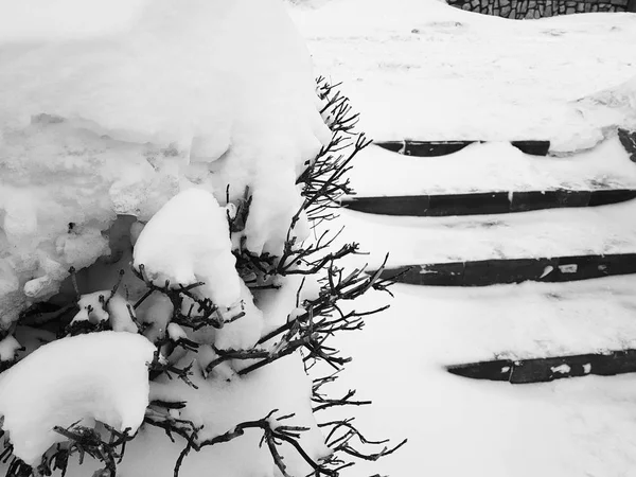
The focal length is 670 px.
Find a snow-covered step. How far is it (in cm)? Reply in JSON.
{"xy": [455, 147], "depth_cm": 502.7}
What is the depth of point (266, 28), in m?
2.29
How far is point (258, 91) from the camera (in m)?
2.19
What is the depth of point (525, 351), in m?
3.79
